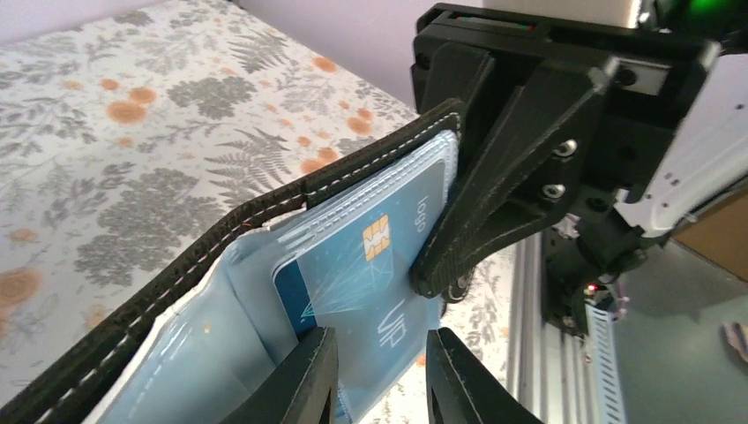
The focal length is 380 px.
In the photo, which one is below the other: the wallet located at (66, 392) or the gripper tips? the wallet located at (66, 392)
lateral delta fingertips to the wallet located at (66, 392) 46 mm to the left
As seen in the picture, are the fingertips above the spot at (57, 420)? yes
